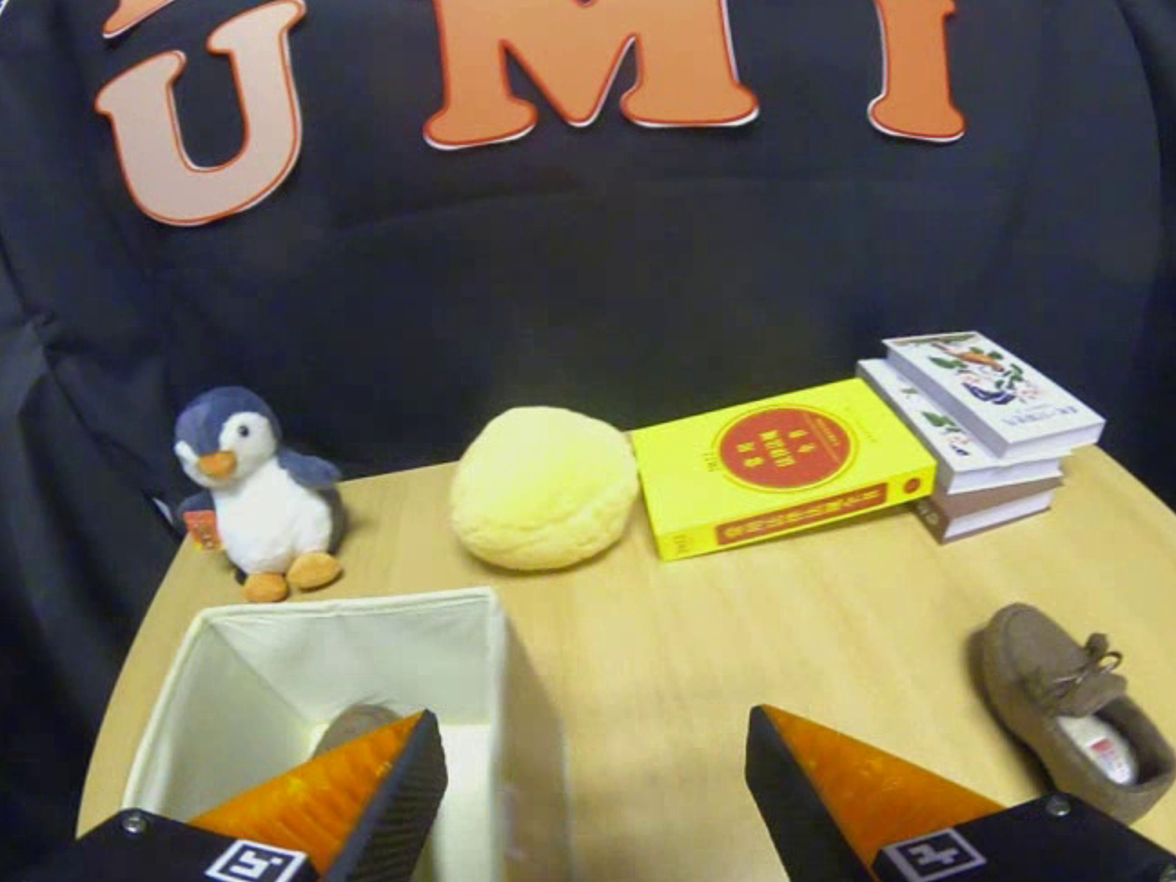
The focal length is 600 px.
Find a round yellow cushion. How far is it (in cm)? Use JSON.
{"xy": [543, 489], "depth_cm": 46.1}
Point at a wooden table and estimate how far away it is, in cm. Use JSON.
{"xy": [757, 623], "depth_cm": 44.5}
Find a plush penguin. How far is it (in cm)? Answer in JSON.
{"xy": [256, 492], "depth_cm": 47.9}
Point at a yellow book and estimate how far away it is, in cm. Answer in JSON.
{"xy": [779, 470], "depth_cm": 52.2}
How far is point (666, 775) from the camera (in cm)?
34.2
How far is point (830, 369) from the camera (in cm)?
73.5
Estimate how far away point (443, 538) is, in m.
0.571
